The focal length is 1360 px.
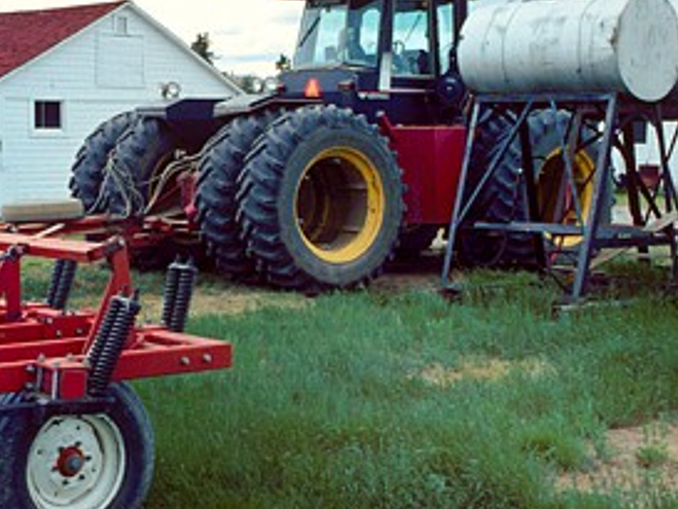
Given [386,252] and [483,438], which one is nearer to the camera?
[483,438]

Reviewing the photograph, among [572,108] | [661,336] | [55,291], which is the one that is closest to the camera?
[55,291]

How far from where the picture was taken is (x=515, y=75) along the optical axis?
1177 centimetres

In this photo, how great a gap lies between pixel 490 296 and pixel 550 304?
821 millimetres

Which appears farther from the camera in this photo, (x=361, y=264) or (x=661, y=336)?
(x=361, y=264)

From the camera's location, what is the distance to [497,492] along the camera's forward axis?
222 inches

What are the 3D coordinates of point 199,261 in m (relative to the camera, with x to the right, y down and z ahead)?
(-1.40, 0.07, 13.60)

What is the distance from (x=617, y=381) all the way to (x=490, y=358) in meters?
1.23

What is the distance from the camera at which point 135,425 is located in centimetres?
519

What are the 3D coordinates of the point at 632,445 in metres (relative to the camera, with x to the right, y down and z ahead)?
(1.48, 0.97, 7.06)

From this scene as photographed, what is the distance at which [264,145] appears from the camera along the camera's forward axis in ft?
38.4

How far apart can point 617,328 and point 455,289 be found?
2.02 metres

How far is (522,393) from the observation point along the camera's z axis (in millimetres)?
7794

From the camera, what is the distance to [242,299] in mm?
11852

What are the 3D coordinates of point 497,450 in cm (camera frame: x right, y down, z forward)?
(71, 88, 622)

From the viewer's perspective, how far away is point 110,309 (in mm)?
4987

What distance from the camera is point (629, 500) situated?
18.9 ft

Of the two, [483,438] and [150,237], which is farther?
[150,237]

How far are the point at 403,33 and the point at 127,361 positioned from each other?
9.09 metres

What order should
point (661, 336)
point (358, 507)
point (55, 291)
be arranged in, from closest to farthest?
point (358, 507), point (55, 291), point (661, 336)

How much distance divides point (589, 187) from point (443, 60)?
231 centimetres

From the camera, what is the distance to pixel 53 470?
5.00 meters

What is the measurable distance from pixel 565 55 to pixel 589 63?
0.27 m
